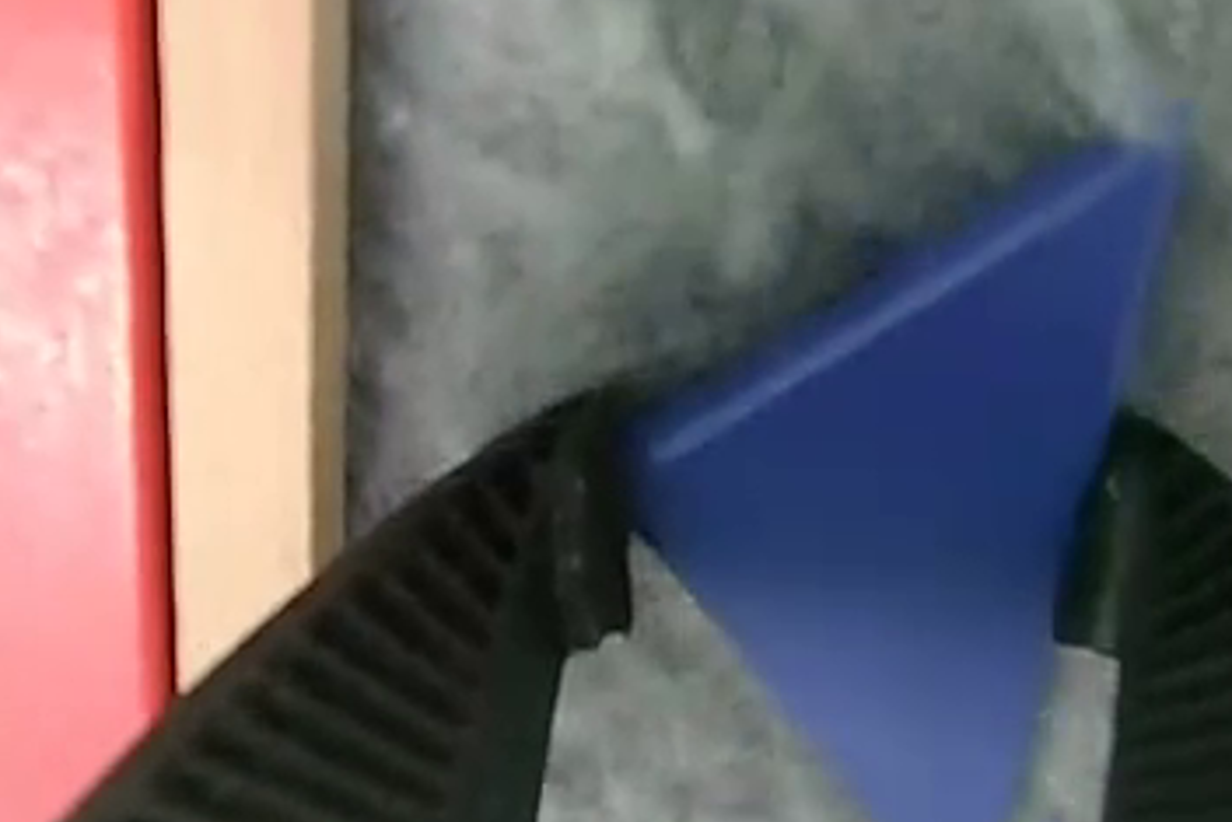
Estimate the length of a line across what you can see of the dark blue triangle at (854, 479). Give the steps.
Physical span ≈ 3.2 cm
Edge pixels: (638, 423), (1072, 537)
Span in pixels = √((1072 − 638)² + (537 − 423)²) = 449 px
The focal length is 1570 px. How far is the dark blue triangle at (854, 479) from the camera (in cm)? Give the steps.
Distance from the camera = focal length × physical span ÷ span in pixels = 1570 × 3.2 ÷ 449 = 11.2 cm
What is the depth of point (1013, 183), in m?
0.111
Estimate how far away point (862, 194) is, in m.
0.112
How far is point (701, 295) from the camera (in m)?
0.114
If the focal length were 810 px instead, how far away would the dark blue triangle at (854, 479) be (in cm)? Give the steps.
Distance from the camera = focal length × physical span ÷ span in pixels = 810 × 3.2 ÷ 449 = 5.8 cm
